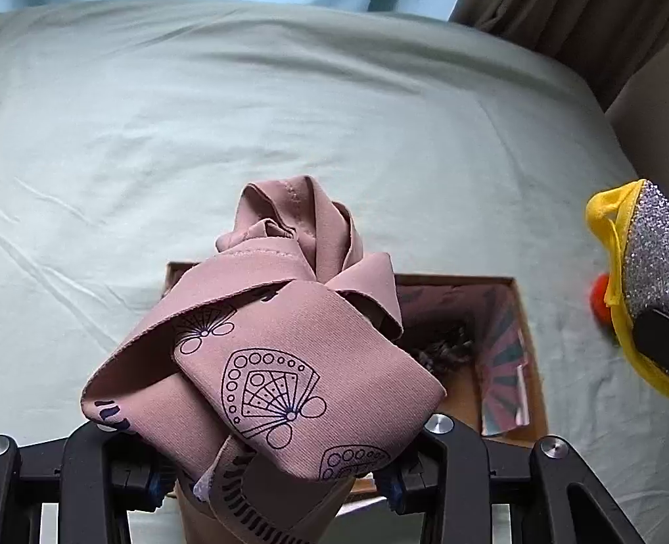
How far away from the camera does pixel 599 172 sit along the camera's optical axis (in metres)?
0.643

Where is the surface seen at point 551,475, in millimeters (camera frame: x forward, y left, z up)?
(64, -44, -40)

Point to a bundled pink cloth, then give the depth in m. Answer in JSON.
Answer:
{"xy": [276, 368], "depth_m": 0.076}

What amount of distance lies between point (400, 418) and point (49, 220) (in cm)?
43.9

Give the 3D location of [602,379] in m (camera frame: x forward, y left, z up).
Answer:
(0.454, -0.373, -0.150)

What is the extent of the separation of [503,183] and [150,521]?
599 millimetres

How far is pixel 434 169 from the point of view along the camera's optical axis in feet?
1.738

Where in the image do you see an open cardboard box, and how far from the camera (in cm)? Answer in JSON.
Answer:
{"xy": [516, 368], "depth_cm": 34.2}

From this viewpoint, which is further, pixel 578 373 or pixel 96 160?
pixel 578 373

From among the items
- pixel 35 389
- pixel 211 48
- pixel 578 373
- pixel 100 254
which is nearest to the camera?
pixel 35 389

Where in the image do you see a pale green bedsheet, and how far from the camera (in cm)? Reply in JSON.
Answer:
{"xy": [14, 171], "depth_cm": 37.0}

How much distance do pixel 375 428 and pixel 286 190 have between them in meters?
0.082

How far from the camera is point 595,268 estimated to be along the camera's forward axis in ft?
1.754

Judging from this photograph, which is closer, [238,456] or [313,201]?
[238,456]

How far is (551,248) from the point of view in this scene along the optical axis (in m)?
0.525

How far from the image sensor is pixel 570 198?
0.584 meters

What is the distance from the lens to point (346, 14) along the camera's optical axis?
588 mm

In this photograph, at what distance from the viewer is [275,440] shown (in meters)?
0.069

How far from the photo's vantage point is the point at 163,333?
8.2cm

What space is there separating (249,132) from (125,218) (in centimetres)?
19.0
